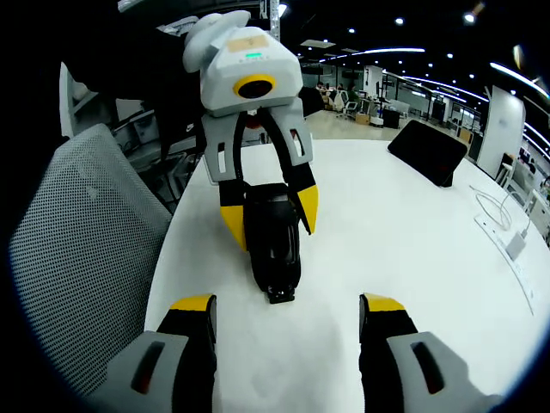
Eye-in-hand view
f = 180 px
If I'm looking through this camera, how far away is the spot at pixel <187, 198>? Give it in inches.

The spot at pixel <187, 198> sits about 12.1 inches away.

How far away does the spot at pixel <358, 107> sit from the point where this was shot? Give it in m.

Looks like 3.974 metres.

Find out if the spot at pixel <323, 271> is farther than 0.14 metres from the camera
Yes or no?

yes

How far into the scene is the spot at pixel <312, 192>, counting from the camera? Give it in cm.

It's 16.6 centimetres away.

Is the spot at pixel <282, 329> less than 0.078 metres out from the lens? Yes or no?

no

